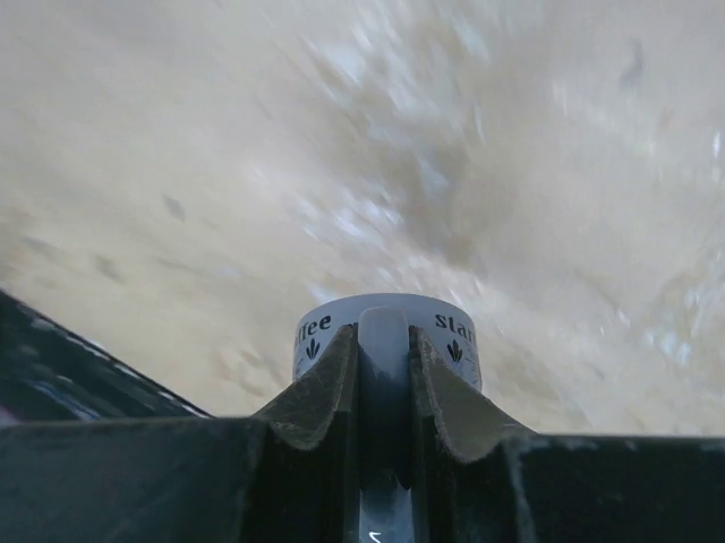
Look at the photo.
Of the pair the surface at (692, 252) and the surface at (47, 269), the one farther out is the surface at (47, 269).
Seen from the camera, the surface at (459, 208) lies at a depth of 27.0 centimetres.
The Euclidean distance from the surface at (696, 109) to the surface at (32, 23) measures 36.7 centimetres.
